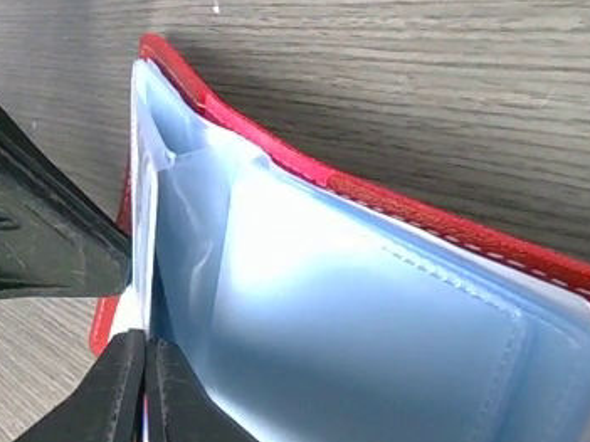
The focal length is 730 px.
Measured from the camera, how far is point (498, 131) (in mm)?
139

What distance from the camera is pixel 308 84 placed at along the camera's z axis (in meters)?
0.169

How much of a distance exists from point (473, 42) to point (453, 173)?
24 millimetres

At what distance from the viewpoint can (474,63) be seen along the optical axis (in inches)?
5.59

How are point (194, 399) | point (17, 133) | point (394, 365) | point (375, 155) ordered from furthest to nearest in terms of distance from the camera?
1. point (17, 133)
2. point (375, 155)
3. point (394, 365)
4. point (194, 399)

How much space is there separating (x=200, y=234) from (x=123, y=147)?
91mm

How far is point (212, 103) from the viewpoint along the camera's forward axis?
0.159 m

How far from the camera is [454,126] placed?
0.475 ft

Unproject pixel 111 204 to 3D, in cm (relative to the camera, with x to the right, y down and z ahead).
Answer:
(-5.8, -0.5, 22.4)

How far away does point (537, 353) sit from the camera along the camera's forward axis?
0.375ft

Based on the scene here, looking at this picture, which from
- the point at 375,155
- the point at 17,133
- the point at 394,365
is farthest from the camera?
the point at 17,133

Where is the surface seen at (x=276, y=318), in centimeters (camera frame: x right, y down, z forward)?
(-0.4, 1.8, 13.3)

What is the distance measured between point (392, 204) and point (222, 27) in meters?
0.083

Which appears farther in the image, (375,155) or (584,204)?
(375,155)

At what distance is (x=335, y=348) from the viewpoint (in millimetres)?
128

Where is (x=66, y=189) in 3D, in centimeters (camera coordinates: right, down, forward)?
(-6.2, -0.9, 19.1)

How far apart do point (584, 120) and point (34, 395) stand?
21.7 centimetres

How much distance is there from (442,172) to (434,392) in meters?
0.045

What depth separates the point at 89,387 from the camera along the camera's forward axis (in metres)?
0.104

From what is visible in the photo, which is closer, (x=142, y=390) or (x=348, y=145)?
(x=142, y=390)

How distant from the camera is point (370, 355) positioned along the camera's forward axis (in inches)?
4.92

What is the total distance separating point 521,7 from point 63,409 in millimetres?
102

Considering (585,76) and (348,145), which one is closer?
(585,76)
